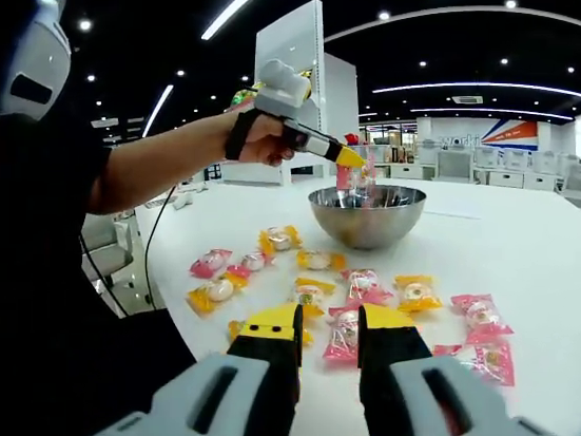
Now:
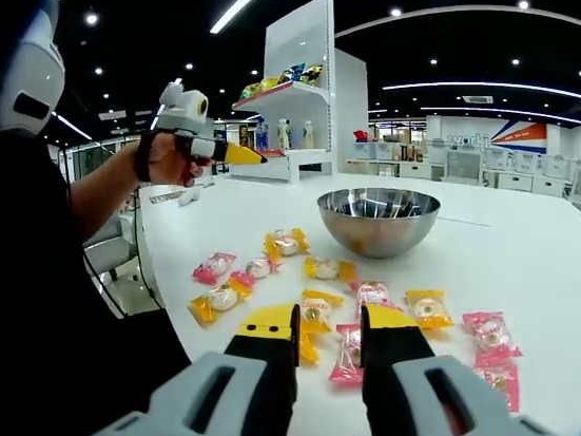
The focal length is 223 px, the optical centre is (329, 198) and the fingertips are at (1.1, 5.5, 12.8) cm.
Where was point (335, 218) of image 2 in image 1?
[325, 211]
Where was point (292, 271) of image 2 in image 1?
[286, 264]
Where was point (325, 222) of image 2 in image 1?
[316, 216]
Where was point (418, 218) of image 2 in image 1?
[405, 207]
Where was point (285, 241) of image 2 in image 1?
[278, 237]
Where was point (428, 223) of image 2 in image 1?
[416, 213]
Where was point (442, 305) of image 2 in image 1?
[431, 289]
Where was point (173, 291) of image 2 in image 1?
[171, 285]
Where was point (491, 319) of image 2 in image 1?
[480, 300]
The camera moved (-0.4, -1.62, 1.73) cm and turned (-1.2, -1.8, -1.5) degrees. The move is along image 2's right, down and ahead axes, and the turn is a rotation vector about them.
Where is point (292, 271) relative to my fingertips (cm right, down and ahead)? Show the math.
In image 1: (286, 264)
Lens distortion: too large to triangulate
Depth ≈ 31.2 cm
Right of the camera ≈ -5.4 cm
Down from the camera ≈ 10.7 cm
Offset = (right, down, depth) - fingertips = (-5.4, 10.7, 31.2) - (1.1, 5.5, 12.8) = (-6.5, 5.2, 18.4) cm
Between the fingers? no
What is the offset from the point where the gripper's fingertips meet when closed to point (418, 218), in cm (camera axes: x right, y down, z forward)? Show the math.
In image 1: (405, 207)
Lens distortion: small
With the camera's turn undone = (405, 207) rotated by (1.2, 1.8, 1.5) degrees = (413, 204)
Disparity in y = 204 - 218 = -14 px
Pixels from centre = 204 - 198 = 6 px
Depth = (focal length * move down - pixels from centre * move ahead) / disparity = (223 * (-1.62) - 6 * 1.73) / (-14) = (-361.26 - 10.38) / (-14) = -371.64 / (-14) = 26.5 cm
Right of the camera ≈ 11.2 cm
Down from the camera ≈ 2.4 cm
Offset = (right, down, depth) - fingertips = (11.2, 2.4, 26.5) - (1.1, 5.5, 12.8) = (10.1, -3.1, 13.7) cm
Between the fingers? no
